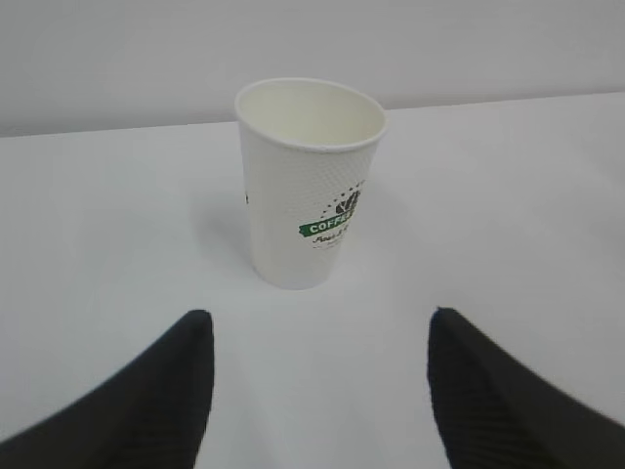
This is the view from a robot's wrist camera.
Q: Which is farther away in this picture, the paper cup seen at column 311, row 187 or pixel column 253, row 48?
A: pixel column 253, row 48
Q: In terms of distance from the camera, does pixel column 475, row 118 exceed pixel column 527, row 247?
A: yep
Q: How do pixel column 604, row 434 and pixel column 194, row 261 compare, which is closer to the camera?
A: pixel column 604, row 434
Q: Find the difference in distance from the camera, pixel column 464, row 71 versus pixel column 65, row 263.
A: 278 millimeters
